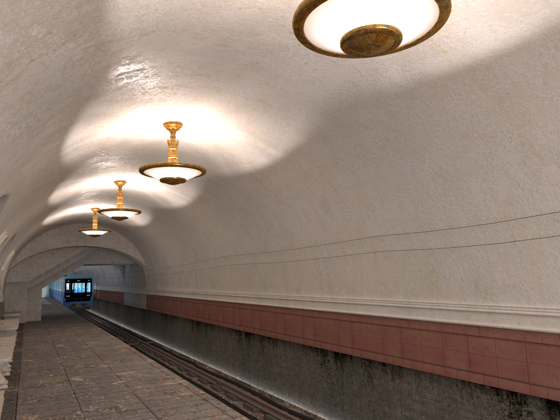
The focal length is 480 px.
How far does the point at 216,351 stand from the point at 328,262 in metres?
6.80

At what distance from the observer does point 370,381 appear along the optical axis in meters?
7.70

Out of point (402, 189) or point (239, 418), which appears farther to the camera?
point (402, 189)

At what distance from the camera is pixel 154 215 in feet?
49.4

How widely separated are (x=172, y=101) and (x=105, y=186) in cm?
655

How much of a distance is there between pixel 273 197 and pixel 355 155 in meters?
2.80

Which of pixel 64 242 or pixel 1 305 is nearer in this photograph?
pixel 1 305

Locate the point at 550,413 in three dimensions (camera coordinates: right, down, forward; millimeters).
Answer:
(2826, 2118, 5057)

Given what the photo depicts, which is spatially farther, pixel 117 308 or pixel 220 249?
pixel 117 308

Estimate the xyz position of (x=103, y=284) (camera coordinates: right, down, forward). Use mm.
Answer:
(-12337, 5184, 33925)

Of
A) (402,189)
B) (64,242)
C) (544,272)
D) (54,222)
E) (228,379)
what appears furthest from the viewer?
(64,242)

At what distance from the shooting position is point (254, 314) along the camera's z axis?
452 inches

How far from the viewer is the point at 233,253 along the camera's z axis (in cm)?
1223

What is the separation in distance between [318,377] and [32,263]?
1538 cm

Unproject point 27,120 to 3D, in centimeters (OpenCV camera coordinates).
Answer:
(-231, -82, 443)

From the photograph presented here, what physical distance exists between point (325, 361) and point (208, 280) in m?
6.21

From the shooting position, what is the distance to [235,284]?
40.9 feet

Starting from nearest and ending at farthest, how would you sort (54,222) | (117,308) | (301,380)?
(301,380), (54,222), (117,308)

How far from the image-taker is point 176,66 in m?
5.32

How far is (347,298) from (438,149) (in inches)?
135

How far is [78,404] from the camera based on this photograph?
6.55 m

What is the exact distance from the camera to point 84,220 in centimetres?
1898

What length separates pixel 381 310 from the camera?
24.1 ft
